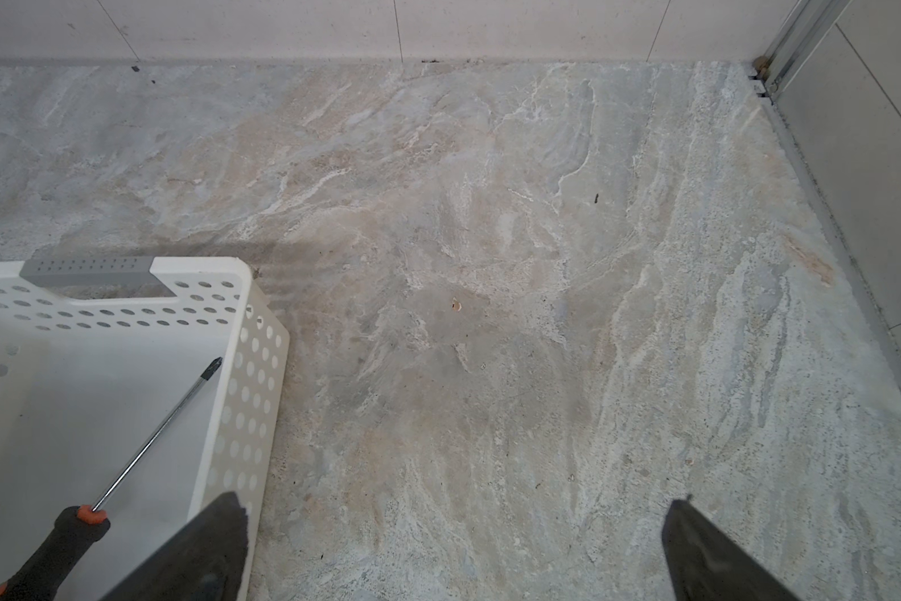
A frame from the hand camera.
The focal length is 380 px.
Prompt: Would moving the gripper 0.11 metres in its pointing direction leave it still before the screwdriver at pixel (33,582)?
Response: no

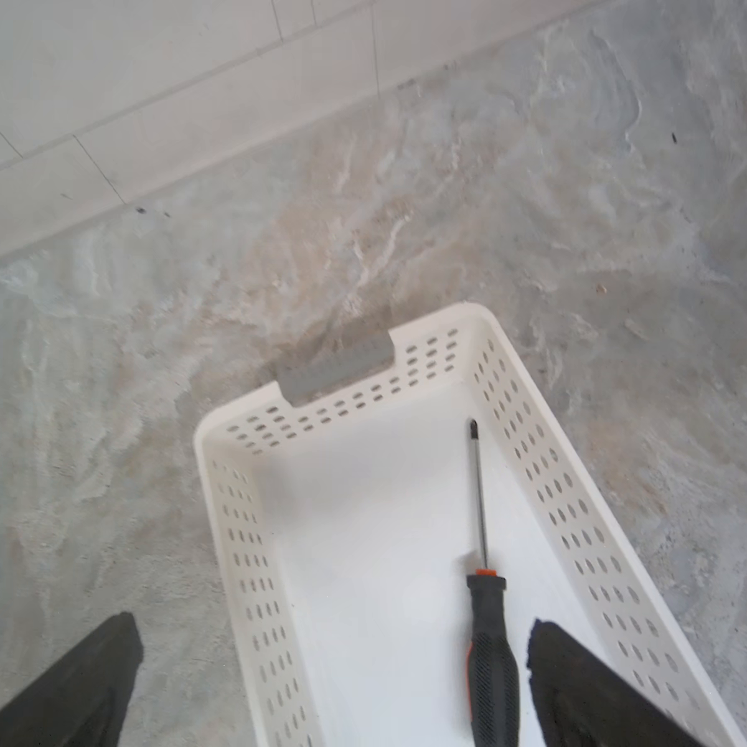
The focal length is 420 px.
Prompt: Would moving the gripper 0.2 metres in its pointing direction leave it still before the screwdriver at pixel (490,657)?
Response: no

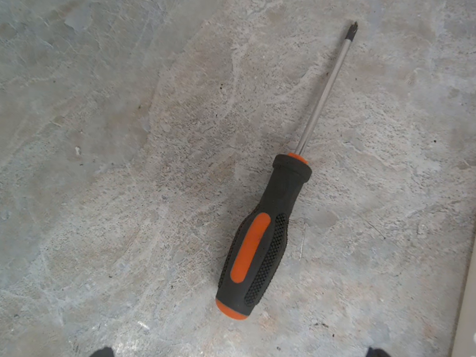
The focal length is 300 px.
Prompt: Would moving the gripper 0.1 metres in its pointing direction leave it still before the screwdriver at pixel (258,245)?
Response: no

